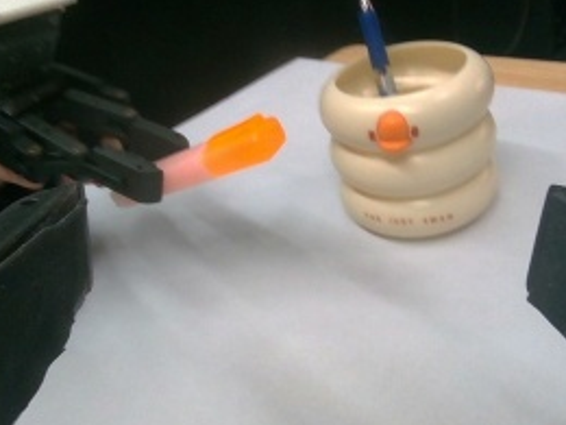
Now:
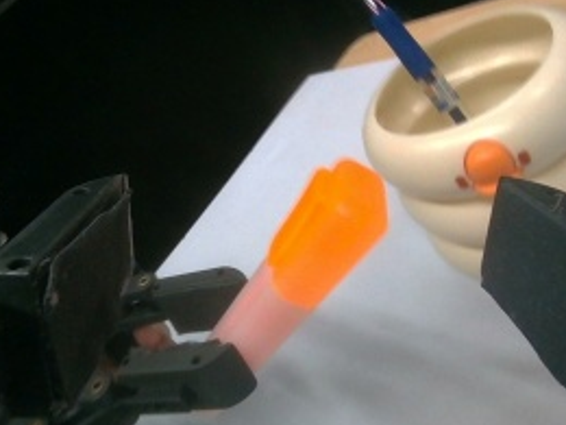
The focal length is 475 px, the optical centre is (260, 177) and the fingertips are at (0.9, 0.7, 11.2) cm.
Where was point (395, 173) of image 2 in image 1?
[331, 118]
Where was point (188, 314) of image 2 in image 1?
[144, 146]
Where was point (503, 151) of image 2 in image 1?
[404, 122]
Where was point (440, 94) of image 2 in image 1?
[385, 85]
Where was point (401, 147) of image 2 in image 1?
[344, 101]
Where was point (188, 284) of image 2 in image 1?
[154, 130]
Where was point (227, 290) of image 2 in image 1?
[174, 145]
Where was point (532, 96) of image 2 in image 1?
[435, 97]
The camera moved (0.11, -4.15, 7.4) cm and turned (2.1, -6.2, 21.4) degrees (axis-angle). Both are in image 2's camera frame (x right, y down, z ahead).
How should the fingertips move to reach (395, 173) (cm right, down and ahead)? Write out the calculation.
Same point in image 1: (331, 118)
Lens distortion: small
Without the rotation = (331, 118) rotated by (-2.1, 6.2, -21.4) degrees = (359, 103)
Parallax in y = 103 - 173 = -70 px
Pixels from centre = 103 - 177 = -74 px
Depth = (focal length * move down - pixels from centre * move ahead) / parallax = (475 * (-4.15) - (-74) * 7.4) / (-70) = (-1971.25 - (-547.6)) / (-70) = -1423.65 / (-70) = 20.3 cm
Right of the camera = (x - centre x) * depth / focal length = (395 - 260) * 20.3 / 475 = 5.8 cm
Down from the camera = (y - centre y) * depth / focal length = (173 - 177) * 20.3 / 475 = -0.2 cm
From the fingertips = (right, down, depth) - fingertips = (5.8, -0.2, 20.3) - (0.9, 0.7, 11.2) = (4.9, -0.9, 9.1) cm
Between the fingers? no
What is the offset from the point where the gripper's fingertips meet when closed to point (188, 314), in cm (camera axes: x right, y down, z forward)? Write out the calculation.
Same point in image 1: (144, 146)
Lens distortion: small
Without the rotation = (144, 146) rotated by (-2.1, 6.2, -21.4) degrees = (196, 198)
Parallax in y = 198 - 314 = -116 px
Pixels from centre = 198 - 177 = 21 px
Depth = (focal length * move down - pixels from centre * move ahead) / parallax = (475 * (-4.15) - 21 * 7.4) / (-116) = (-1971.25 - 155.4) / (-116) = -2126.65 / (-116) = 18.3 cm
Right of the camera = (x - centre x) * depth / focal length = (188 - 260) * 18.3 / 475 = -2.8 cm
Down from the camera = (y - centre y) * depth / focal length = (314 - 177) * 18.3 / 475 = 5.3 cm
From the fingertips = (right, down, depth) - fingertips = (-2.8, 5.3, 18.3) - (0.9, 0.7, 11.2) = (-3.7, 4.6, 7.1) cm
Between the fingers? no
